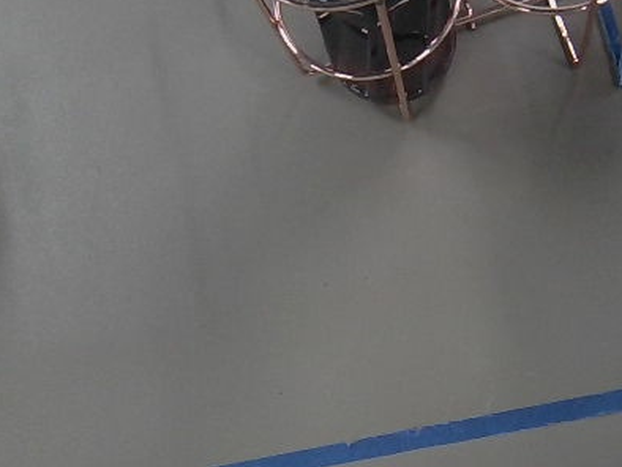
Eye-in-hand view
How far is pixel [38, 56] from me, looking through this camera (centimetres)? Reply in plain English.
Approximately 44.7 centimeters.
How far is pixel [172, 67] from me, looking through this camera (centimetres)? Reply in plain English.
Approximately 42.1 centimeters.
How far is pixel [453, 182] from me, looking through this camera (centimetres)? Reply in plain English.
Approximately 36.3 centimeters.
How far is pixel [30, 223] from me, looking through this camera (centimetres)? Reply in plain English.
Approximately 42.1 centimeters.
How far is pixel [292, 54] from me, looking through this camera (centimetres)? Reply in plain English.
Approximately 39.6 centimeters.
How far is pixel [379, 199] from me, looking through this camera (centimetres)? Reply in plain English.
Approximately 37.1 centimeters.
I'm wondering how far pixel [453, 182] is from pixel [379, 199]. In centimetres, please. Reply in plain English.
About 3.8 centimeters, straight-line.
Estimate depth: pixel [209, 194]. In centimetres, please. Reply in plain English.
It's about 39.7 centimeters away.
